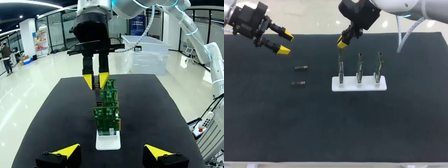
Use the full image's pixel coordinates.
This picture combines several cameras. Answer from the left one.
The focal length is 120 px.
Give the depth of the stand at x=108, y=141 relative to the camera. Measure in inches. Estimated at 13.5 inches.
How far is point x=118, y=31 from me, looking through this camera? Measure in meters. Point x=118, y=31 sits about 4.981 meters away.
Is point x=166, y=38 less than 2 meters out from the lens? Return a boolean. False
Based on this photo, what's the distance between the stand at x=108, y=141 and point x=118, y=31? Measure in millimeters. The distance is about 5351 millimeters.
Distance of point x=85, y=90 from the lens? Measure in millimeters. Its depth is about 647 millimeters.
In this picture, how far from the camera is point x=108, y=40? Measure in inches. It's roughly 10.5 inches from the lens.
